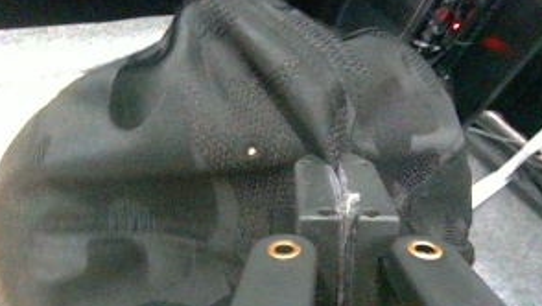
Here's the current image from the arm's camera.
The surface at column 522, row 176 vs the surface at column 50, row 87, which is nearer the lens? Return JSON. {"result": "surface at column 50, row 87"}
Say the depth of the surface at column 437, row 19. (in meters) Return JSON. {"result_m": 1.77}
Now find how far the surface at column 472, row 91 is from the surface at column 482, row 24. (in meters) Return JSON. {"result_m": 0.40}
